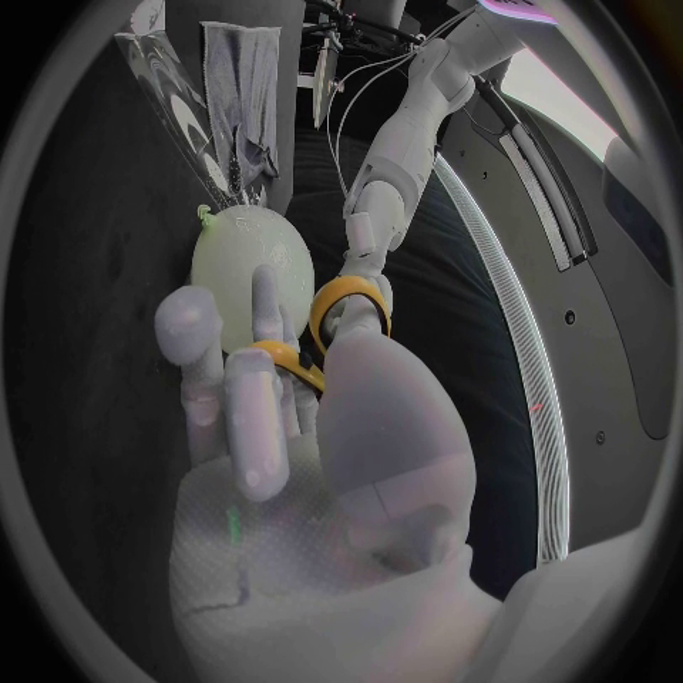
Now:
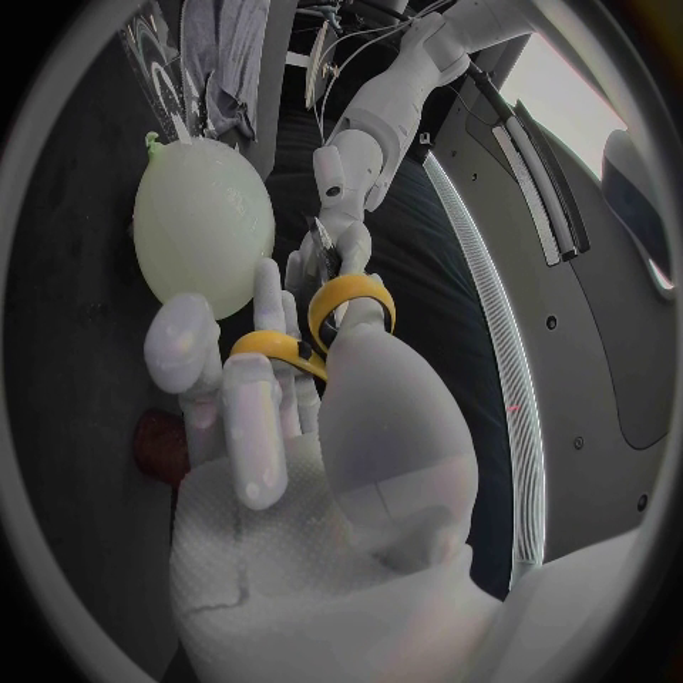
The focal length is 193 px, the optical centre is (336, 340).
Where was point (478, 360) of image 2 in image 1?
[499, 361]
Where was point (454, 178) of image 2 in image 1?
[465, 178]
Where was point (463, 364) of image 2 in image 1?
[484, 367]
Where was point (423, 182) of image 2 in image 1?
[434, 185]
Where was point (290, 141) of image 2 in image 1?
[303, 160]
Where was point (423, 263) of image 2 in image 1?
[440, 270]
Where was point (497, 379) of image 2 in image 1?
[519, 378]
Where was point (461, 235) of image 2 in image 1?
[476, 235]
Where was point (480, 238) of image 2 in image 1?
[494, 237]
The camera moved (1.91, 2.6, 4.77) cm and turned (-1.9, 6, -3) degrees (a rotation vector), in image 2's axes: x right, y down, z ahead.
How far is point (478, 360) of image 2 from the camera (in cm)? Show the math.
Same point in image 1: (499, 361)
Lens distortion: too large to triangulate
Estimated depth ≈ 119.0 cm
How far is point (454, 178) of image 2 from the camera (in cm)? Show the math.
Same point in image 1: (465, 178)
Lens distortion: too large to triangulate
Estimated depth ≈ 167.4 cm
